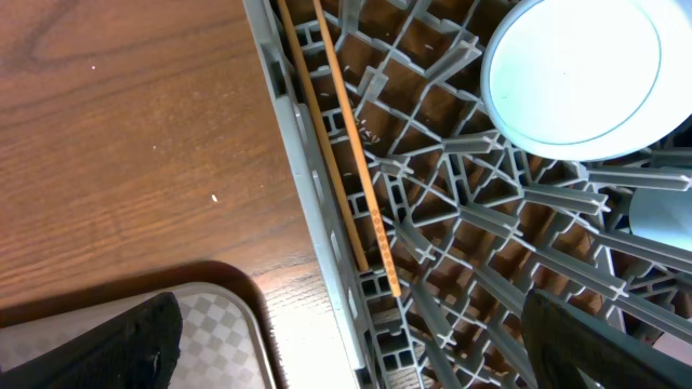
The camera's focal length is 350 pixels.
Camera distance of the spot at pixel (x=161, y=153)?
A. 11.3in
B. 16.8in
A
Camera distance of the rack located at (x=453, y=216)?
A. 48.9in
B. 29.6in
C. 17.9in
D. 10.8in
D
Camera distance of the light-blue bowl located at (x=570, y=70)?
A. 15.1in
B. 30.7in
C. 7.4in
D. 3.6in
C
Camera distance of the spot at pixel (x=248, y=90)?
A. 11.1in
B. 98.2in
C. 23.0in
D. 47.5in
A
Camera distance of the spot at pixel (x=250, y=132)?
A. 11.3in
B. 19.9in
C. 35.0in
A
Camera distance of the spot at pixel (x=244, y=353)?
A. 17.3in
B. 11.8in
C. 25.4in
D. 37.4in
B
